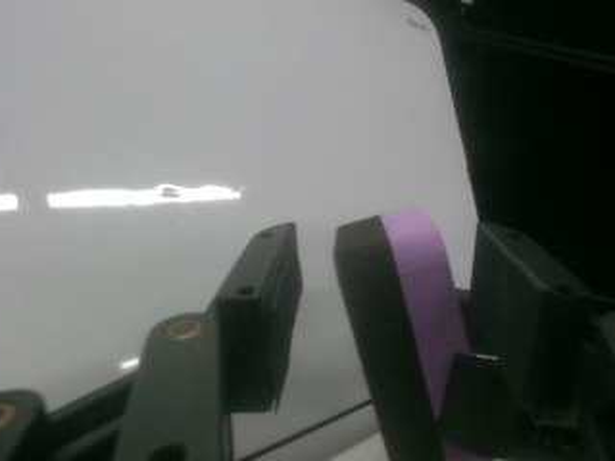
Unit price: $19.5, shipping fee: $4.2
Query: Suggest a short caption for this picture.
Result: Robot gripper over a glossy white surface
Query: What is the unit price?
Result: The unit price is $19.5.
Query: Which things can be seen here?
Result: Dark gripper fingers, a black and purple block, and a shiny white surface with a bright reflection.
Query: What distance is the whiteboard at column 133, row 116 from the camera at in cm?
Result: 19.5
Query: Which lies at a shorter distance from the camera: pixel column 108, row 266 or pixel column 467, row 223?
Result: pixel column 108, row 266
Query: Is pixel column 93, row 64 in front of pixel column 323, row 408, as seen from the camera?
Result: Yes.
Query: Depth check: which is nearer the camera, pixel column 270, row 329 or pixel column 35, row 387?
Result: pixel column 270, row 329
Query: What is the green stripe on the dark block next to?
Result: The stripe is purple, not green.
